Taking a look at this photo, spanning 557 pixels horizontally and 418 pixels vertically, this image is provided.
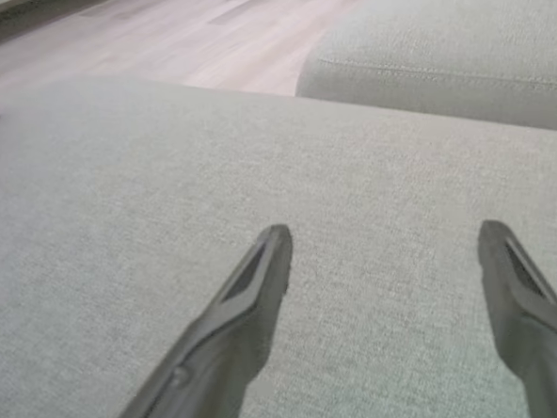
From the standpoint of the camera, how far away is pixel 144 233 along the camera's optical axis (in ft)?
0.897

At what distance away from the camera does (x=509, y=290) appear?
79 mm

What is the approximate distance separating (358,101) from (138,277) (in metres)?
0.358

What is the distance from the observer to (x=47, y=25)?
2.198 m

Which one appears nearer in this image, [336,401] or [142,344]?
[336,401]

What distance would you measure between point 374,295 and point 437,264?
3.3 centimetres

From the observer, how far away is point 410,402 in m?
0.158

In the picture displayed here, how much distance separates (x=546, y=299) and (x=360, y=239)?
0.504 ft

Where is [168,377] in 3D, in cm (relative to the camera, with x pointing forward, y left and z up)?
(7.4, 1.6, -2.5)

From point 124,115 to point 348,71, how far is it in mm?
246

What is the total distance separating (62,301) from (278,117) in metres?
0.201

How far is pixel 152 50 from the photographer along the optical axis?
67.37 inches

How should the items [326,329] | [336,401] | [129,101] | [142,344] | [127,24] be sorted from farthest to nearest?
[127,24], [129,101], [142,344], [326,329], [336,401]

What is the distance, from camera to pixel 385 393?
0.163m

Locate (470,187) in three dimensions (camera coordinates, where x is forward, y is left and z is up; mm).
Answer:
(244, -107, 12)

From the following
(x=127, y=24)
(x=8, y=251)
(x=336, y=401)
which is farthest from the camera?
(x=127, y=24)

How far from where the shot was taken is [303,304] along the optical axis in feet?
0.671

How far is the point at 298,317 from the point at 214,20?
186.0 cm

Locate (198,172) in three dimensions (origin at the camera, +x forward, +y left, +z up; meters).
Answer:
(0.314, 0.049, 0.023)

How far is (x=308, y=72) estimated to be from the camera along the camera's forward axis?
22.45 inches

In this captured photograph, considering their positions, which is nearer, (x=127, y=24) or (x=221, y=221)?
(x=221, y=221)

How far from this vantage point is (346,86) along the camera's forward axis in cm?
53.2

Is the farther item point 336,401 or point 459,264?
point 459,264
